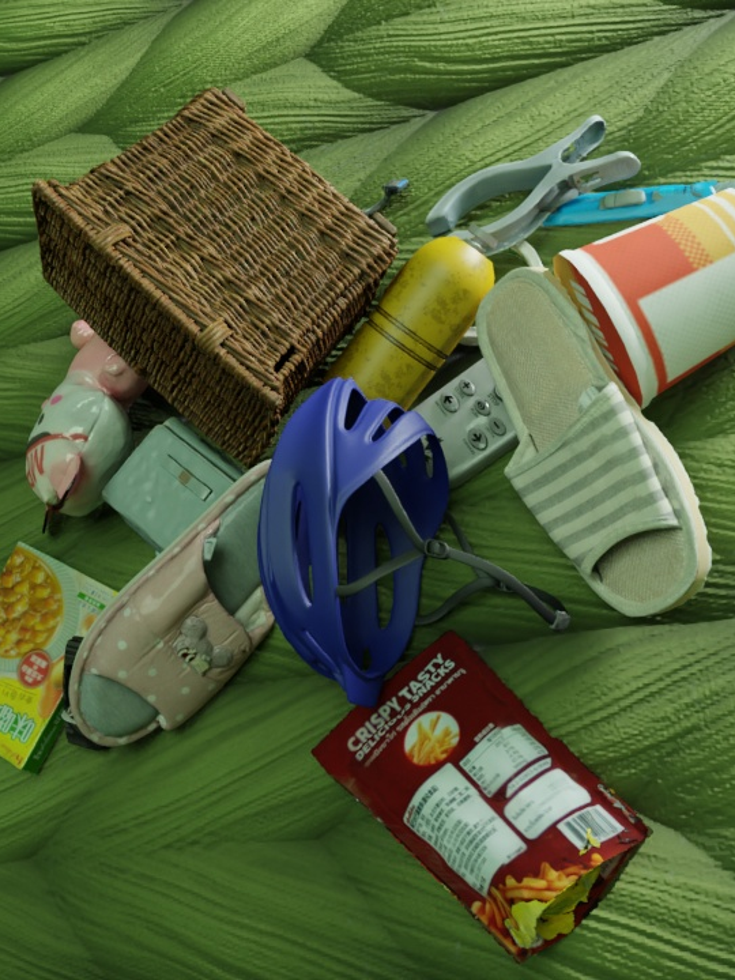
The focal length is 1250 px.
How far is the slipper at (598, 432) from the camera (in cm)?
86.9
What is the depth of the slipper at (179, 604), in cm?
96.8
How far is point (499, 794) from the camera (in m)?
0.804
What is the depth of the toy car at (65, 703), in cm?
101.4
